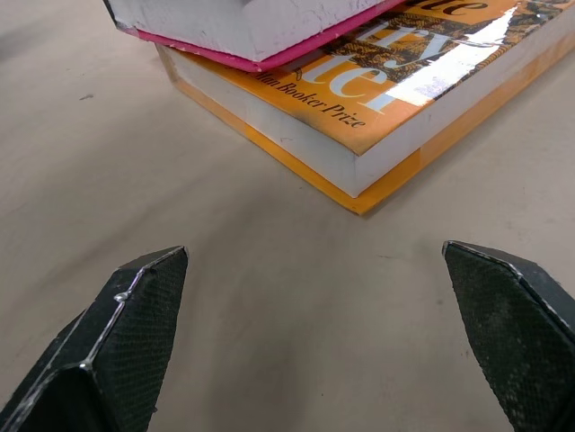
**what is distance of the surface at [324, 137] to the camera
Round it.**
0.12 metres

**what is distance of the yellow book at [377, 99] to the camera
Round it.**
0.12 metres

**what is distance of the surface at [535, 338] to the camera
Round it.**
0.06 metres

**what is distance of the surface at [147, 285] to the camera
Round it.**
0.07 metres

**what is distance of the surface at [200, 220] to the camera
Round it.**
0.14 metres

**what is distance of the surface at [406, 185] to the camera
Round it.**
0.14 metres

